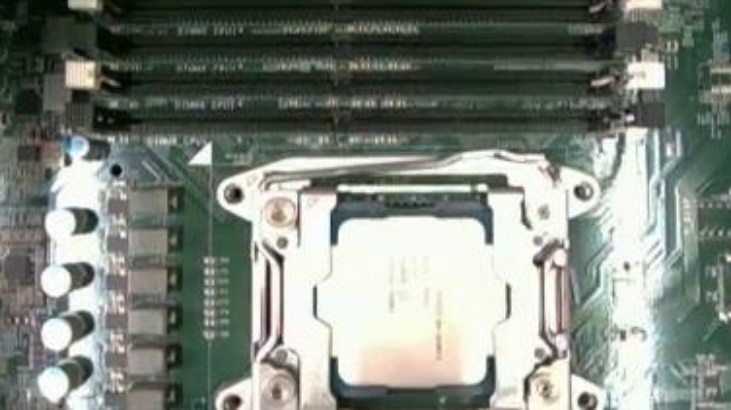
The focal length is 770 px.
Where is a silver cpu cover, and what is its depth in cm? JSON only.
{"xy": [415, 292], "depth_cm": 19.9}
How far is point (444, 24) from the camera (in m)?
0.211
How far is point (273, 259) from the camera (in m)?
0.201
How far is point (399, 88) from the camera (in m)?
0.209
